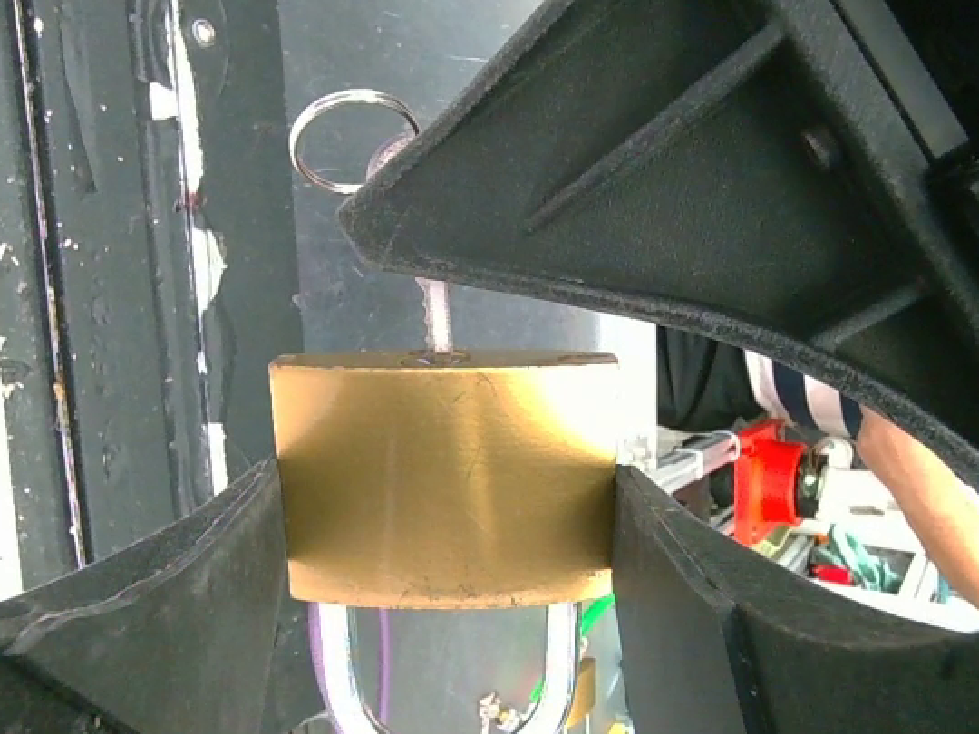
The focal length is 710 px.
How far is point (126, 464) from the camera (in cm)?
32.9
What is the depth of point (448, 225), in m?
0.122
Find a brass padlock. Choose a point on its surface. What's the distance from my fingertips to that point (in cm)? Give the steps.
Where the fingertips would meet: pixel (454, 482), depth ≈ 14.9 cm
Brass padlock: pixel (450, 475), depth ≈ 13.2 cm
Ahead = object depth - fingertip depth = 13.2 - 14.9 = -1.7 cm
Right of the fingertips ≈ 0.0 cm
Down from the fingertips ≈ -0.3 cm
Straight-line distance = √(ahead² + right² + down²) = √((-1.7)² + 0.0² + (-0.3)²) = 1.7 cm
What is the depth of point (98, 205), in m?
0.315
